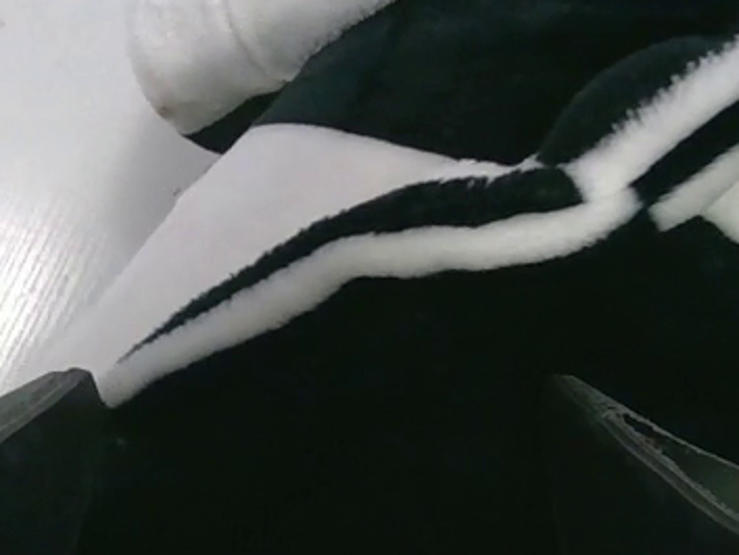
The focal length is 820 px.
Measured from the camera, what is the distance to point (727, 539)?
7.6cm

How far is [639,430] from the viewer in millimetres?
110

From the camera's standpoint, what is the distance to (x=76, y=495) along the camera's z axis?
0.14 metres

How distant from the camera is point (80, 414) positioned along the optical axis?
0.450ft

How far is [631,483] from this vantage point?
10.1 centimetres

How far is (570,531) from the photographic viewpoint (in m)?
0.13

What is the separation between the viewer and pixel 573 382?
0.443 ft
